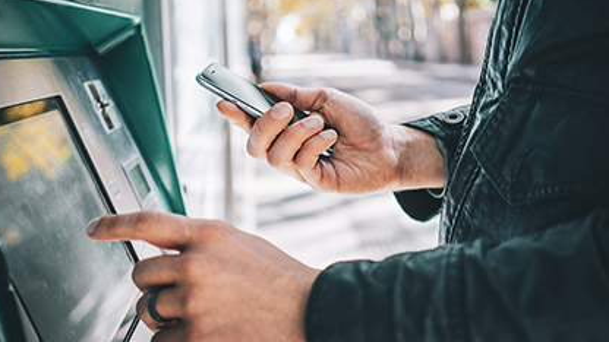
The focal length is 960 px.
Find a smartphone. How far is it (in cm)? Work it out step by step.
Position in the image: (243, 94)
Edge pixels: (201, 72), (333, 146)
Span in the image = sqrt((333 - 201)**2 + (146 - 72)**2) = 151 px
Actual span ~ 12.5 cm
Distance from the camera = focal length * actual span / span in the image = 960 * 12.5 / 151 = 79.5 cm
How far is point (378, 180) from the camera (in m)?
0.90
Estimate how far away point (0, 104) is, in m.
0.60
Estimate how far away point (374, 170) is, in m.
0.90
